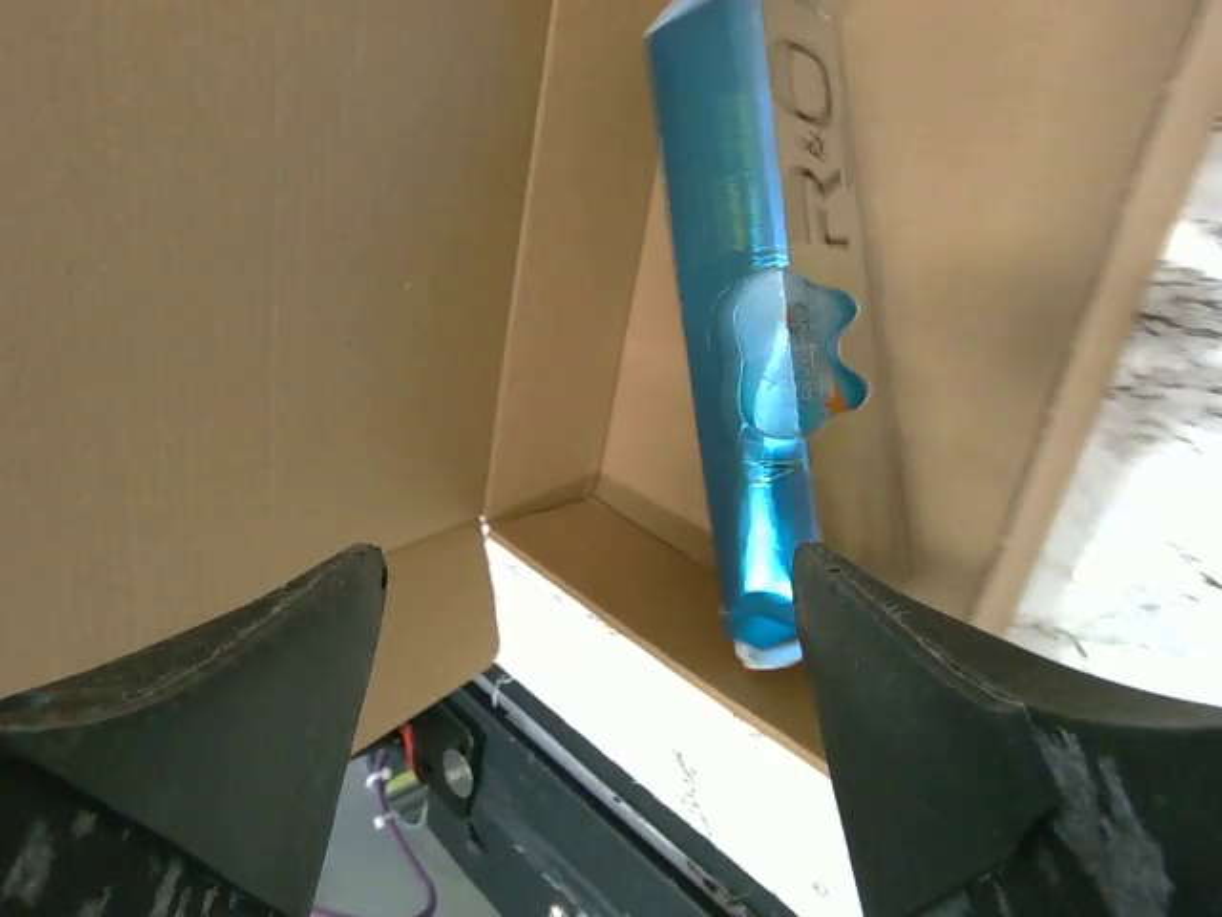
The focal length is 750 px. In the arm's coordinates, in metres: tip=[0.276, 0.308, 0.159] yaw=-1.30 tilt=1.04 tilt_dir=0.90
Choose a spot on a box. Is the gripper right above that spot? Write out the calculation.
Box: at (337, 287)
Going straight down, the gripper lands at: (900, 488)
Gap right in the image ≈ -0.108 m
Gap up in the image ≈ 0.064 m
Image right, in the arm's axes = (cos(yaw), sin(yaw)) = (cos(-1.30), sin(-1.30)) = (0.267, -0.964)
Image up, in the arm's axes = (-sin(yaw), cos(yaw)) = (0.964, 0.267)
Move = gap right × image right + gap up × image up = -0.108 × (0.267, -0.964) + 0.064 × (0.964, 0.267) = (0.033, 0.121) m
Goal = tip + move = (0.276, 0.308) + (0.033, 0.121) = (0.309, 0.429) m
Distance to move = √(0.033² + 0.121²) = 0.125 m
Lined up (within 0.02 m)? 0.125 ≥ 0.02, so no
